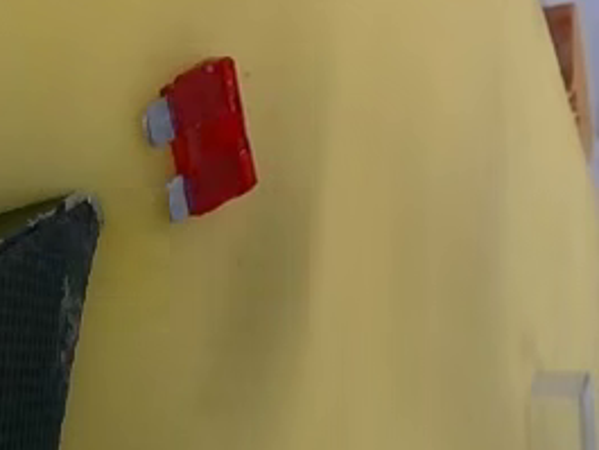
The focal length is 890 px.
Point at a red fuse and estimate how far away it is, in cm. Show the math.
Pixel: (195, 116)
Endpoints: (183, 74), (219, 205)
Size in pixels = √((219 - 183)² + (205 - 74)²) = 136 px
Real size ≈ 1.8 cm
Distance = focal length × real size / size in pixels = 890 × 1.8 / 136 = 11.8 cm
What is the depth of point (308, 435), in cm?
14.5
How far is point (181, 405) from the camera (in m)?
0.114
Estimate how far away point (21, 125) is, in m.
0.092
